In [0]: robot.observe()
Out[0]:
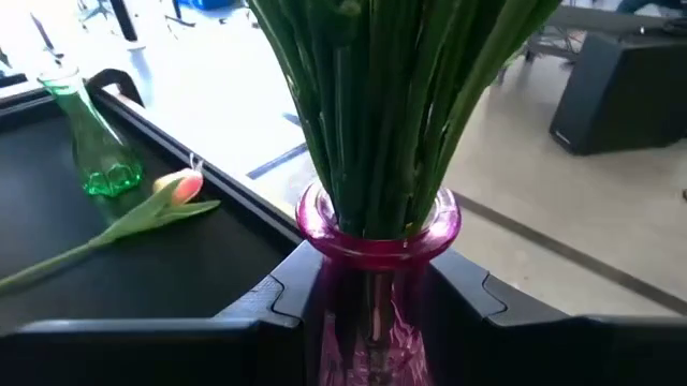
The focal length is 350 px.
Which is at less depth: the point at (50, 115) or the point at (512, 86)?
the point at (50, 115)

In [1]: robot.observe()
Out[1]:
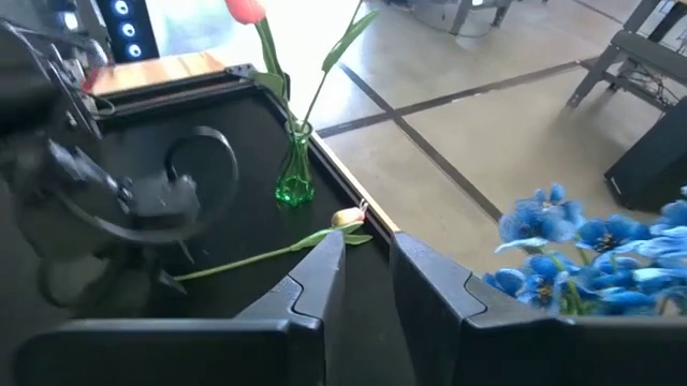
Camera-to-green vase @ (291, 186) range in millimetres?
523 millimetres

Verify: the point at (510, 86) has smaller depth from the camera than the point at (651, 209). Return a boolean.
false

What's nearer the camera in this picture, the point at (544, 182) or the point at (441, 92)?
the point at (544, 182)

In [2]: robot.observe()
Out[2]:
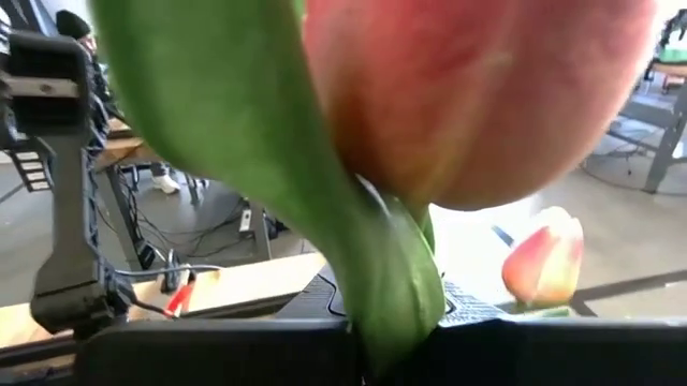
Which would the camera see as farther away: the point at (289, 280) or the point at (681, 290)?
the point at (681, 290)

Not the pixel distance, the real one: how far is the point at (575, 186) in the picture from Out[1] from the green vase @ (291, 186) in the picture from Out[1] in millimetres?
2008 millimetres

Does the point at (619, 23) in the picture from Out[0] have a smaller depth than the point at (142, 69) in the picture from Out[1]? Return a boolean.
false

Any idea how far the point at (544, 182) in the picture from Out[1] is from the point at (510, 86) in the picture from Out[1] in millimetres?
968 millimetres

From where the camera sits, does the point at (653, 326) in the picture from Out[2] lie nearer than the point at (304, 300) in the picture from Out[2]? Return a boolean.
true

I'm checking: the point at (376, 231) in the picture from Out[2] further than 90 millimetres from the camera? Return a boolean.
false

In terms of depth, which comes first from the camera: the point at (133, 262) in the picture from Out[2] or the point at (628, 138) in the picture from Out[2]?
the point at (133, 262) in the picture from Out[2]

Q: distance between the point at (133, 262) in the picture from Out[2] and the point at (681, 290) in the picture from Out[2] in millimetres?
2499 millimetres

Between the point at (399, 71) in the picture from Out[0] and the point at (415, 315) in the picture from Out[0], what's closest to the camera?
the point at (399, 71) in the picture from Out[0]

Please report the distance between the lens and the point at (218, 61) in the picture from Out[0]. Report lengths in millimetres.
3143 millimetres

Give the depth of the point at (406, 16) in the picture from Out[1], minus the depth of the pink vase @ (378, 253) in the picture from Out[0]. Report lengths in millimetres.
3048 millimetres

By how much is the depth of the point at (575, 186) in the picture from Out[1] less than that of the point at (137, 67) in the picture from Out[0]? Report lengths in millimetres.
1138 millimetres

